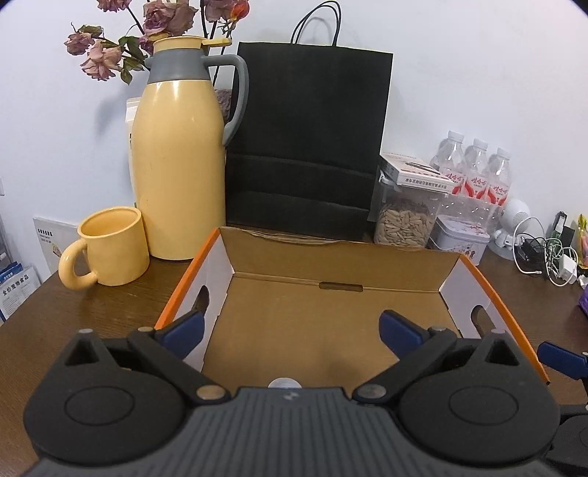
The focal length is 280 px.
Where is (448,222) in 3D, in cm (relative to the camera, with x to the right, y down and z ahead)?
(28.1, -4.0, 43.9)

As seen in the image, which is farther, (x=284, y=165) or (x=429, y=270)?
(x=284, y=165)

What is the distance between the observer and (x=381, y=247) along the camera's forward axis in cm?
31.9

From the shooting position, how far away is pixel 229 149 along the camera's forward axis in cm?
43.5

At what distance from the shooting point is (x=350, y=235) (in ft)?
1.51

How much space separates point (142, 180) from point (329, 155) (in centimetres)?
27.9

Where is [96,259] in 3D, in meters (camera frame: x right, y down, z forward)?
(-0.244, 0.019, 0.278)

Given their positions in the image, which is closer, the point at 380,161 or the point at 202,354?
the point at 202,354

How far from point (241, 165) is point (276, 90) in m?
0.14

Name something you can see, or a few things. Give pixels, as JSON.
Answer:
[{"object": "white plastic cap", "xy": [283, 383]}]

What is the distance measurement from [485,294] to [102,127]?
0.86 m

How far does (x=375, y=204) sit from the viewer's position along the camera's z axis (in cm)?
45.9

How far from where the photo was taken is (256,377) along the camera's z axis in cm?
22.5

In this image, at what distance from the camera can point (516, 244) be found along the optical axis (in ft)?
1.58

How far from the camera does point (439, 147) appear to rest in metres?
0.47

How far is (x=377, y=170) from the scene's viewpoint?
1.406 feet

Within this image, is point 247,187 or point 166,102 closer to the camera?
point 166,102

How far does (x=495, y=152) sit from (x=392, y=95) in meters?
0.26
